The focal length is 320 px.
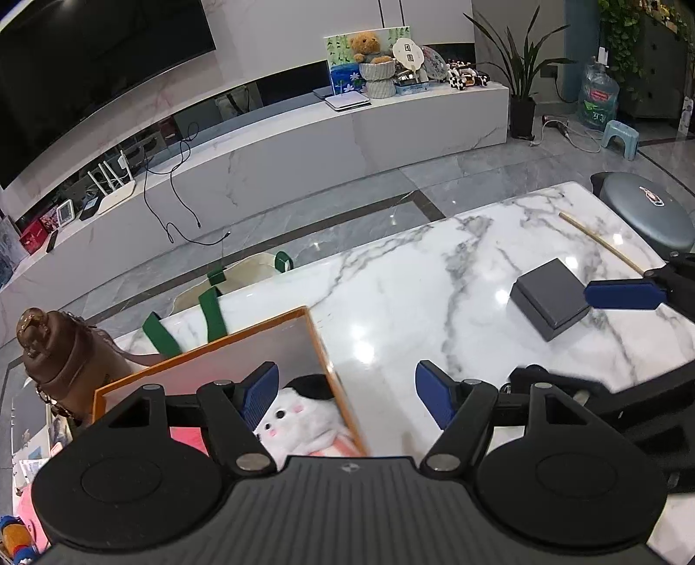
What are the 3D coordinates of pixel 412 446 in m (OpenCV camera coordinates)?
(0.058, 0.141, 0.267)

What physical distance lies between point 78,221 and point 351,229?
4.075 ft

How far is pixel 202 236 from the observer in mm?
1264

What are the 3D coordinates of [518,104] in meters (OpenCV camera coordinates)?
(0.865, -0.947, 1.287)

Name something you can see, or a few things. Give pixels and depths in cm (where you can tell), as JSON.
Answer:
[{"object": "marble bench", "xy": [391, 304], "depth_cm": 37.4}, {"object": "brown bottle", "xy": [57, 352]}, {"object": "thin wooden stick", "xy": [600, 241], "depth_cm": 37.3}, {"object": "pink plush", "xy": [187, 435], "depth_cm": 23.2}, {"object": "dark grey case", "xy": [550, 302], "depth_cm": 29.5}, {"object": "white plush toy", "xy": [300, 424], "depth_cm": 22.7}]

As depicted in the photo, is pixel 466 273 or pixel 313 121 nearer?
pixel 466 273

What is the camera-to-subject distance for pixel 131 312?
106.8 centimetres

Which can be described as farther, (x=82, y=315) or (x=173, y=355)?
(x=82, y=315)

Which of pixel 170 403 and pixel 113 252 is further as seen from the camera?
pixel 113 252

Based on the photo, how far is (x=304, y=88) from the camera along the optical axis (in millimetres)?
1255

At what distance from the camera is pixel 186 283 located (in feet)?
3.637

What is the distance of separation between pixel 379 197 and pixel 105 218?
1.132 m

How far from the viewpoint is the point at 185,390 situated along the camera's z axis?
25.5cm

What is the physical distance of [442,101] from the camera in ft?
3.821

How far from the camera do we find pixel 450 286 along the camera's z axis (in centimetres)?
37.6

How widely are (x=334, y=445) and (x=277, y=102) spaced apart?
4.835 ft

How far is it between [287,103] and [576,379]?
1558 mm

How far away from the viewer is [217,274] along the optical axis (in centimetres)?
57.2
